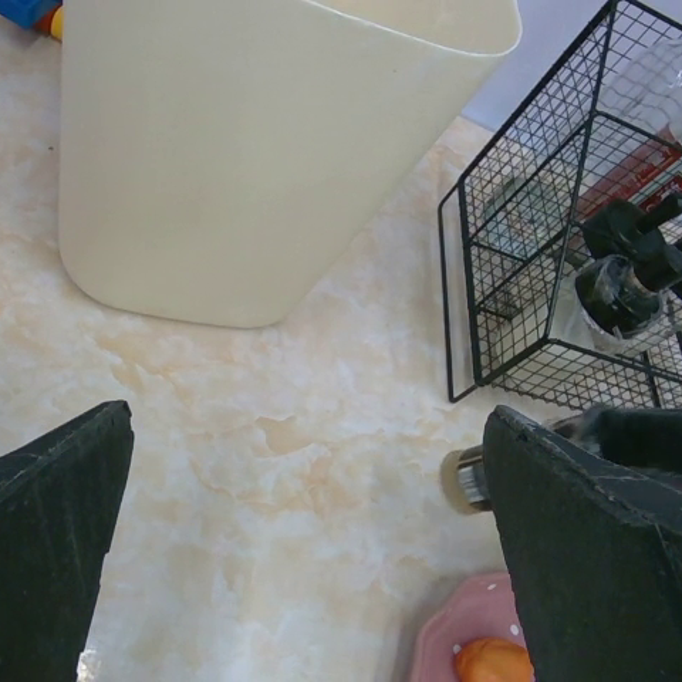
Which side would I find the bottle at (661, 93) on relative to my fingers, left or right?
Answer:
right
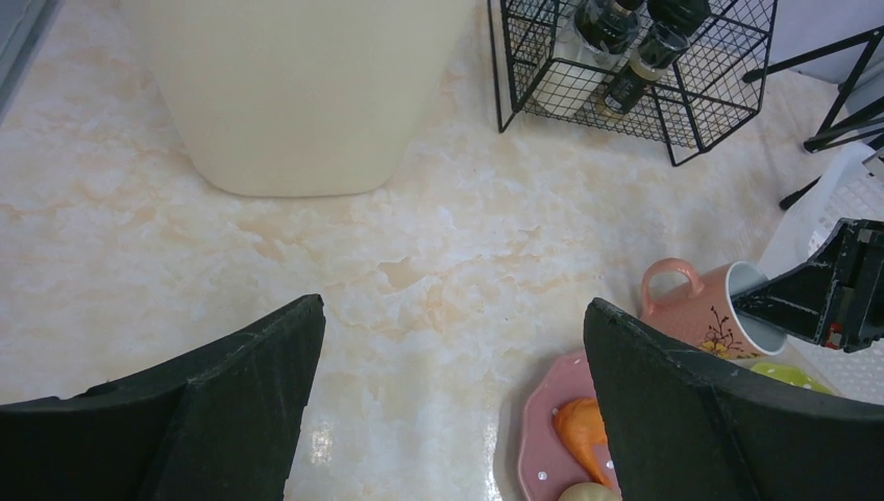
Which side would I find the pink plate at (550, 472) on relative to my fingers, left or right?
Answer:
right
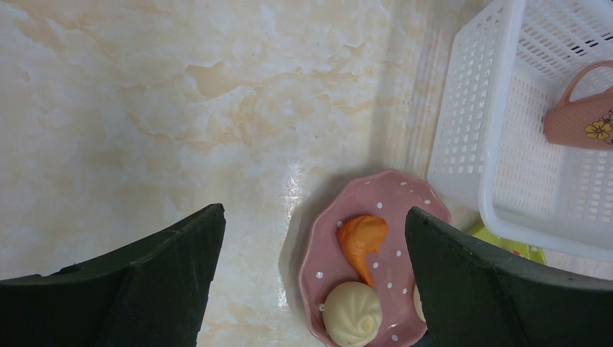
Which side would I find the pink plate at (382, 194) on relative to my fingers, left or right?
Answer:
right
